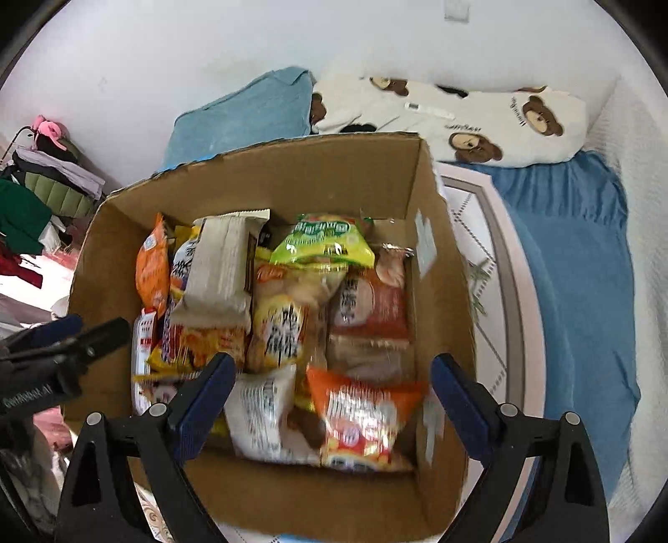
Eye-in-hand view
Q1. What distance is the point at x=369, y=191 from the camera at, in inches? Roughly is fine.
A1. 8 inches.

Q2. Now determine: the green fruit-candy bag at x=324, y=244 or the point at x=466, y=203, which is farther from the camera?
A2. The point at x=466, y=203.

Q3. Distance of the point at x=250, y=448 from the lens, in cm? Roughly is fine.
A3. 16 centimetres.

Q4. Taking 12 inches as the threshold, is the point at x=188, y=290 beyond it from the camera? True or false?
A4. False.

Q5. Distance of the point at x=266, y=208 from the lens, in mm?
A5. 234 millimetres.

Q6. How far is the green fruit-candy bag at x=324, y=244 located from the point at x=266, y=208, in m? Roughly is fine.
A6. 0.09 metres.

